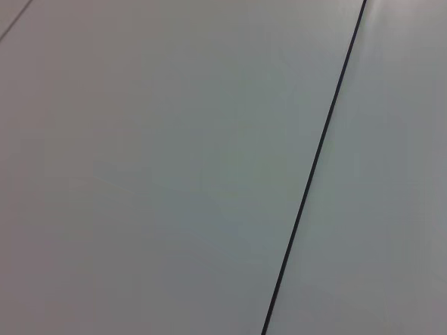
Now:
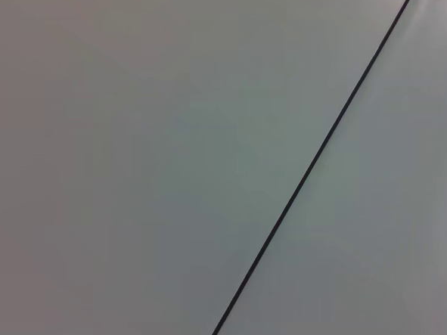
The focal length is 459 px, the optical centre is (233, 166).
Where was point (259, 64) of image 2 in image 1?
[229, 134]
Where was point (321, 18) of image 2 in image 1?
[276, 78]
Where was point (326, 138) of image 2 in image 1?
[306, 189]
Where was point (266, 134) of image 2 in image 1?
[250, 198]
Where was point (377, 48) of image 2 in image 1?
[334, 94]
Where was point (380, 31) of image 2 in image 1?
[333, 77]
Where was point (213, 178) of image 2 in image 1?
[209, 253]
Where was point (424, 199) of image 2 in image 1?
[411, 226]
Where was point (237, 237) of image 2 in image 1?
[244, 306]
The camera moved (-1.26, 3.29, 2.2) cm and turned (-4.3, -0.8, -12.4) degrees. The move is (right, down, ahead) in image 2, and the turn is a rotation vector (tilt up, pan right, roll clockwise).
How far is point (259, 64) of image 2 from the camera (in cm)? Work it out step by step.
In image 1: (229, 134)
Lens distortion: small
Corrected for the turn = (229, 134) rotated by (4.3, 0.8, 12.4) degrees = (246, 100)
Shift in y = 100 - 64 = 36 px
Pixels from centre = 100 - 166 = -66 px
Depth = (focal length · move down - pixels from centre · move ahead) / shift = (459 · 3.29 - (-66) · 2.2) / 36 = (1510.11 - (-145.2)) / 36 = 1655.31 / 36 = 46.0 cm
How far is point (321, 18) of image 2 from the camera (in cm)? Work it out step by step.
In image 1: (276, 78)
Lens distortion: small
Corrected for the turn = (276, 78) rotated by (4.3, 0.8, 12.4) degrees = (305, 54)
Shift in y = 54 - 18 = 36 px
Pixels from centre = 54 - 166 = -112 px
Depth = (focal length · move down - pixels from centre · move ahead) / shift = (459 · 3.29 - (-112) · 2.2) / 36 = (1510.11 - (-246.4)) / 36 = 1756.51 / 36 = 48.8 cm
